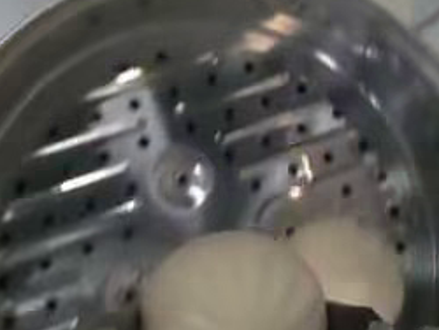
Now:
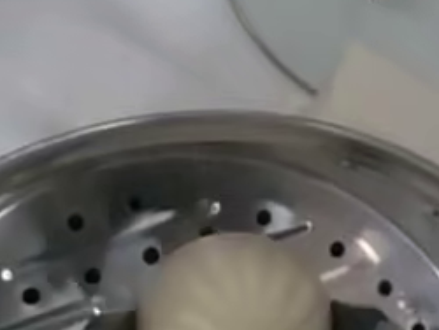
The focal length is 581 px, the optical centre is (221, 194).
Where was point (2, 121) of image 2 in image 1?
hidden
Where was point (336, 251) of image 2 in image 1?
[298, 83]
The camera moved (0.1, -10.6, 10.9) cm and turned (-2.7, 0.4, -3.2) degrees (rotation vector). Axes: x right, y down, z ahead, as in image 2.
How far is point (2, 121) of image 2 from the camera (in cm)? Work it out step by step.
Match in image 1: hidden, so can't triangulate
Depth ≈ 36.7 cm
